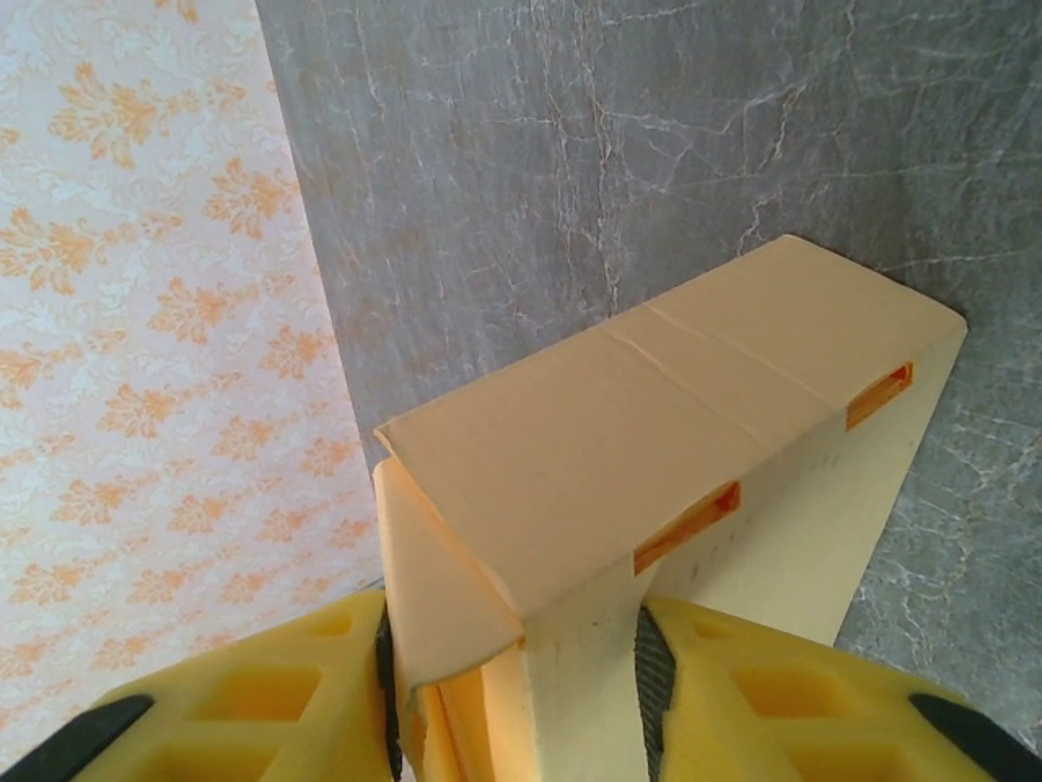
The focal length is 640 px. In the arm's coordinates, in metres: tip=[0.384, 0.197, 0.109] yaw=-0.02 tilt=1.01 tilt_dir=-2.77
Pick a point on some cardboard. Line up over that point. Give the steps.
Cardboard: pixel (707, 448)
Where the gripper would land: (530, 625)
Offset right in the image ~ 0.000 m
Offset up in the image ~ 0.019 m
Image right, in the arm's axes = (cos(yaw), sin(yaw)) = (cos(-0.02), sin(-0.02)) = (1.000, -0.020)
Image up, in the arm's axes = (-sin(yaw), cos(yaw)) = (0.020, 1.000)
Move = offset right * image right + offset up * image up = 0.000 * (1.000, -0.020) + 0.019 * (0.020, 1.000) = (0.000, 0.019) m
Goal = tip + move = (0.384, 0.197) + (0.000, 0.019) = (0.384, 0.216) m
Length of the move = sqrt(0.000**2 + 0.019**2) = 0.019 m
Already lined up (within 0.02 m)? 0.019 < 0.02, so yes
